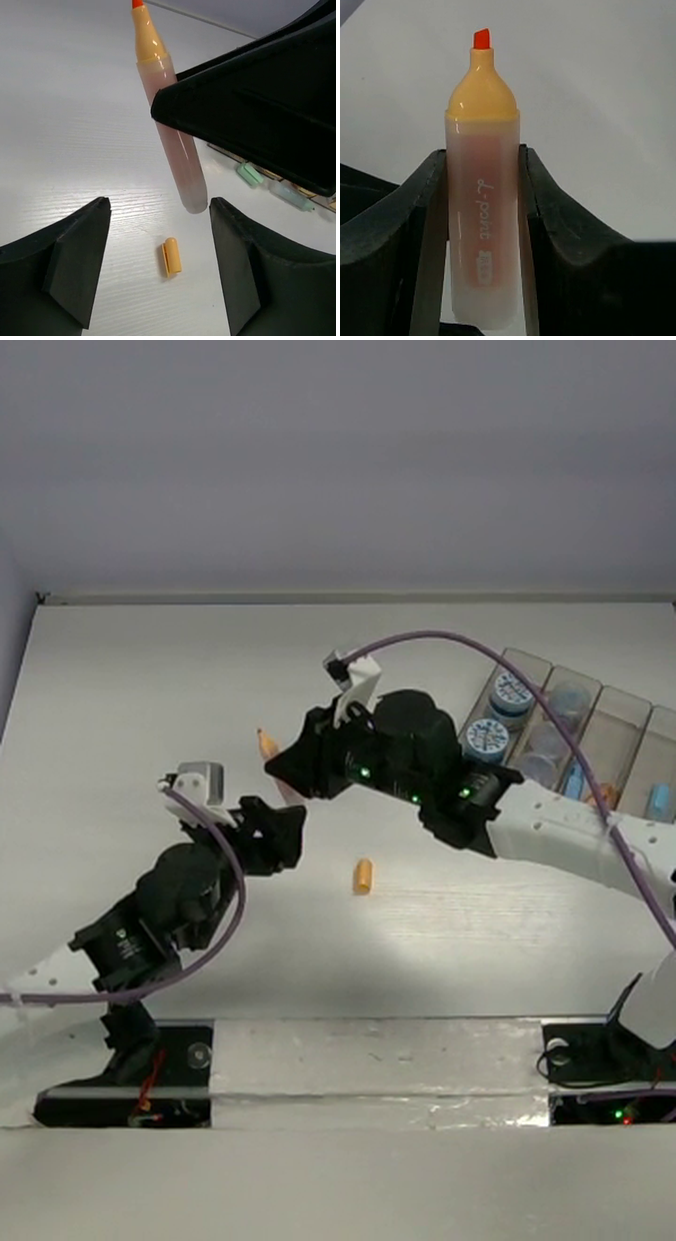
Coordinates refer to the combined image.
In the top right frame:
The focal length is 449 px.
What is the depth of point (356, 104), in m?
0.52
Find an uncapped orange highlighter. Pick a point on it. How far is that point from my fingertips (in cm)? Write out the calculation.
Where the fingertips would meet: pixel (485, 159), depth ≈ 14.9 cm
Uncapped orange highlighter: pixel (483, 200), depth ≈ 14.2 cm
Forward = object depth − fingertip depth = 14.2 − 14.9 = -0.7 cm
Right of the fingertips ≈ 0.0 cm
Down from the fingertips ≈ 1.2 cm
Distance = √(forward² + right² + down²) = √((-0.7)² + 0.0² + 1.2²) = 1.4 cm
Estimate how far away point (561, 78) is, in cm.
40.1
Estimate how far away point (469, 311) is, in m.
0.15
